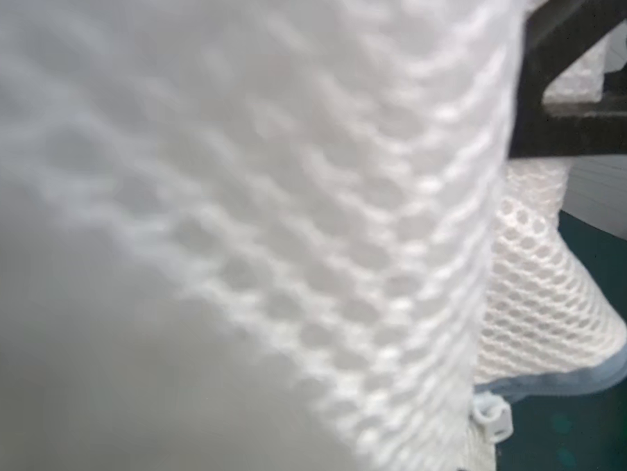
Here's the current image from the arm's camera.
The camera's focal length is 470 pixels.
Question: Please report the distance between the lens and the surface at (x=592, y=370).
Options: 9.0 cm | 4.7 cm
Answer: 9.0 cm

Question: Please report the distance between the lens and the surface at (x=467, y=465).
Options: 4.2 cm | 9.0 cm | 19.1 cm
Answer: 9.0 cm

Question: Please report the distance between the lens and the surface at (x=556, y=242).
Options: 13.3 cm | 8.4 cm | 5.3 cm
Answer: 8.4 cm

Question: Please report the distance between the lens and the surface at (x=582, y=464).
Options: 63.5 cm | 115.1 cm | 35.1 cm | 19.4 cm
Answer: 35.1 cm

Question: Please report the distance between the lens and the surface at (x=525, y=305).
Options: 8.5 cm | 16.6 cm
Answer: 8.5 cm

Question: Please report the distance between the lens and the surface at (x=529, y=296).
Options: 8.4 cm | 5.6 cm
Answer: 8.4 cm

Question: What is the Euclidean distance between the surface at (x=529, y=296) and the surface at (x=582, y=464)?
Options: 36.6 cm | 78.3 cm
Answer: 36.6 cm

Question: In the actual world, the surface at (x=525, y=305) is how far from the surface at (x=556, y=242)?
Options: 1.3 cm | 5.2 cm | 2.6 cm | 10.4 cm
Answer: 1.3 cm

